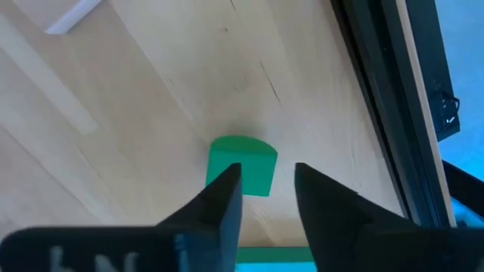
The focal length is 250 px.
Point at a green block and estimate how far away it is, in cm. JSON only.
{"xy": [243, 149], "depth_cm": 14.0}
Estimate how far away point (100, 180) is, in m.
0.159
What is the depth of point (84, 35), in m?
0.127
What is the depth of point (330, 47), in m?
0.140
